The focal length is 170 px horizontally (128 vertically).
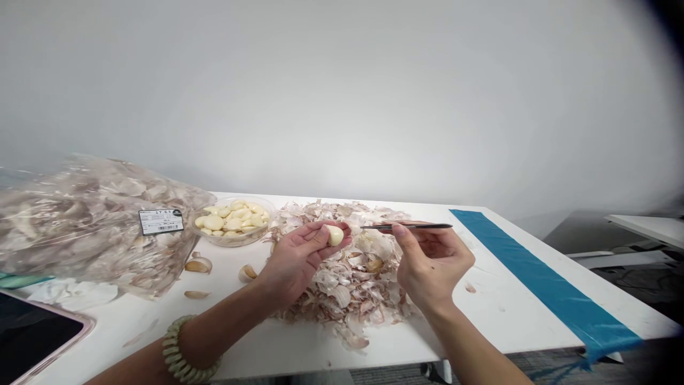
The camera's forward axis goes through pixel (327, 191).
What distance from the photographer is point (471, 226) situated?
1.550 ft

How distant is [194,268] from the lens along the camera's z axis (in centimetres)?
25.5

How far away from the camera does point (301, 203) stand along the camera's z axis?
1.512 feet

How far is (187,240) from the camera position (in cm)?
26.6

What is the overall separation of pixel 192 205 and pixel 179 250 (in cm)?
10.1

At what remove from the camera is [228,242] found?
287 mm

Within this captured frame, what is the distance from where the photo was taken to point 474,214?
0.529 m

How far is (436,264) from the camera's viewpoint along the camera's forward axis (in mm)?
160

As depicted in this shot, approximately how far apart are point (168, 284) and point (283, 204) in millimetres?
257

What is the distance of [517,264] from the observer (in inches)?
14.17

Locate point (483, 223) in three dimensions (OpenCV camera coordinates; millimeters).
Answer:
(458, 123, 495)

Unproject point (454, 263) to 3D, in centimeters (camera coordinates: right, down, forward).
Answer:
(11.7, 8.9, 15.7)

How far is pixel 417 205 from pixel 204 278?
1.811ft

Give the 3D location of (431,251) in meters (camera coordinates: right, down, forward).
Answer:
(0.114, 0.087, 0.187)

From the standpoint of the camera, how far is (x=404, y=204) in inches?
20.36

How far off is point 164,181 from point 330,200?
13.94 inches
